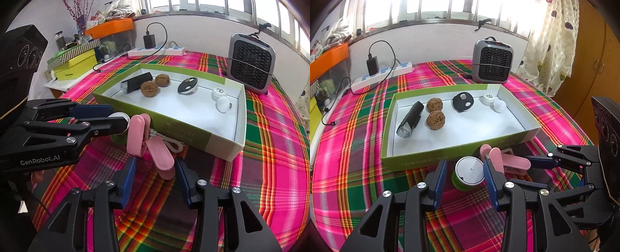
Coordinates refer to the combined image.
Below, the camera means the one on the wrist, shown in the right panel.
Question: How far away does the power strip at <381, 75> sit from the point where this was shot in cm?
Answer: That's 30.7cm.

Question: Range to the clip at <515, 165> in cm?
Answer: About 13.9cm.

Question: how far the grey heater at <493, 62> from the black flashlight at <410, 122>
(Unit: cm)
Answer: About 25.9cm, straight-line.

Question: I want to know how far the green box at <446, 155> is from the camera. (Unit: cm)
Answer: It's about 14.0cm away.

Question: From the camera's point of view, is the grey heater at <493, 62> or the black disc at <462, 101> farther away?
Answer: The grey heater is the farther one.

